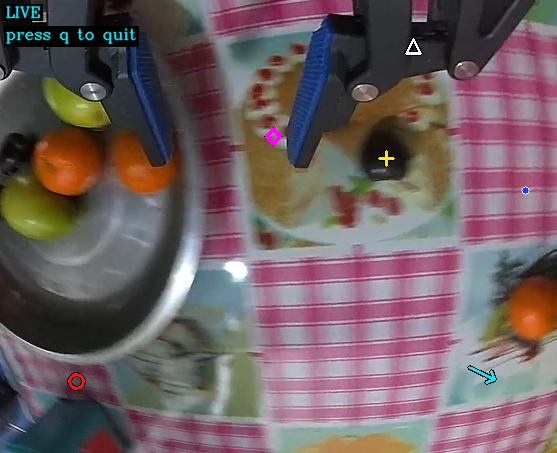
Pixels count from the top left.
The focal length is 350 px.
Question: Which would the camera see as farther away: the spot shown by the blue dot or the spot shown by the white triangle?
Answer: the spot shown by the blue dot

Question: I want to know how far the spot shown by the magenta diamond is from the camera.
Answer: 17.7 cm

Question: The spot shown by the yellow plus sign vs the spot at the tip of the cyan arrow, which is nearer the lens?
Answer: the spot shown by the yellow plus sign

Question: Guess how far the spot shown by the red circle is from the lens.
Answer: 24.0 cm

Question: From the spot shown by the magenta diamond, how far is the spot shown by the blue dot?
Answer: 14.9 cm

